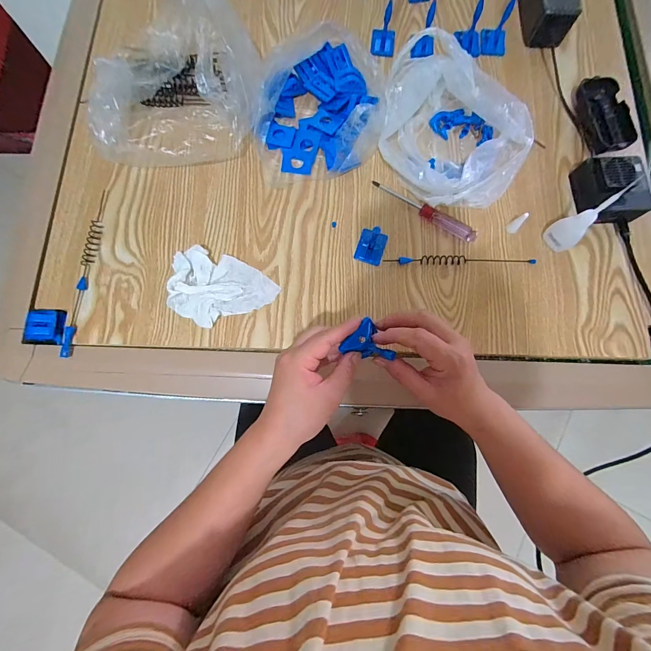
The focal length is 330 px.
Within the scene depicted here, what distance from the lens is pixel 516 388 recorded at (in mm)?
450

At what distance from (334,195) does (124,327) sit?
316 millimetres

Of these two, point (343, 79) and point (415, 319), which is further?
point (343, 79)

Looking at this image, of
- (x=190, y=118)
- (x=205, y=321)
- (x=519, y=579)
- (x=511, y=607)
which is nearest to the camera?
(x=511, y=607)

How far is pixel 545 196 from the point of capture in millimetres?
444

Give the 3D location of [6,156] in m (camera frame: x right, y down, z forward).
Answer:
(-1.485, -0.788, 1.522)

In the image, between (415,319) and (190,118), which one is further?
(190,118)

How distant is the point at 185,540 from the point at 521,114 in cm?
58.3

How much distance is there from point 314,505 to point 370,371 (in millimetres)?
156

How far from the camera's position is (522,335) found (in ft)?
1.32

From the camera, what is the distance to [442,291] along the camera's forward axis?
414 mm

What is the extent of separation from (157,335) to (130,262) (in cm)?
10.4

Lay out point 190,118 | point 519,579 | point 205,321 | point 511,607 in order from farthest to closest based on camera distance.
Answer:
point 190,118 → point 205,321 → point 519,579 → point 511,607

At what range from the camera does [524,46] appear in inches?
19.61

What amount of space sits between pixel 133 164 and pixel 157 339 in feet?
0.82

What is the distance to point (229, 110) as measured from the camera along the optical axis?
406 millimetres

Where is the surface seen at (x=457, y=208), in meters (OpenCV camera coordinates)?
(0.176, -0.157, 0.438)

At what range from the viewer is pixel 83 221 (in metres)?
0.43

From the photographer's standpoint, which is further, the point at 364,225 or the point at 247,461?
the point at 364,225

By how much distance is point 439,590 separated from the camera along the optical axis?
0.712 ft

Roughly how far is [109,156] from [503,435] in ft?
1.93

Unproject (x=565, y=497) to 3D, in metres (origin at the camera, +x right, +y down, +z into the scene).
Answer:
(0.225, 0.162, 0.307)

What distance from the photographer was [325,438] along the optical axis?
64.5 cm
